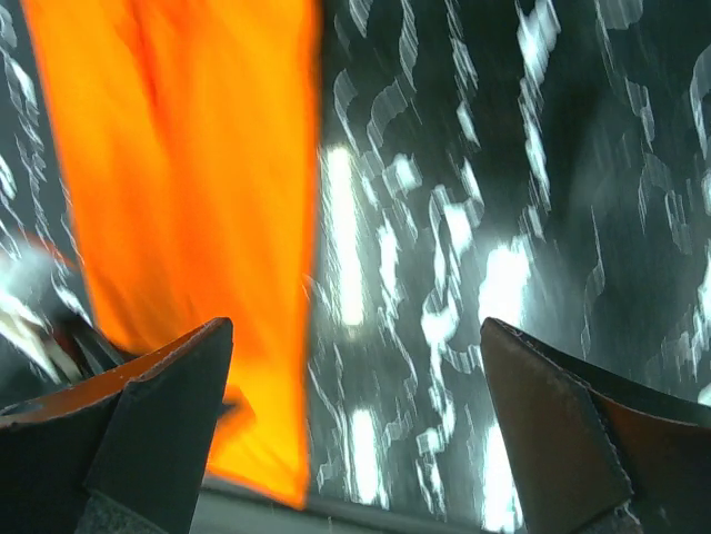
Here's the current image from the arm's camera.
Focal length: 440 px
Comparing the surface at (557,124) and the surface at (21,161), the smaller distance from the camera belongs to the surface at (557,124).
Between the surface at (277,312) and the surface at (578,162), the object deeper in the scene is the surface at (277,312).
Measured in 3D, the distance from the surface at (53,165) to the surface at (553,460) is 41 cm.
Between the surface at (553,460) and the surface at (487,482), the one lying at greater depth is the surface at (487,482).
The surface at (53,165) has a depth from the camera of 35 cm.
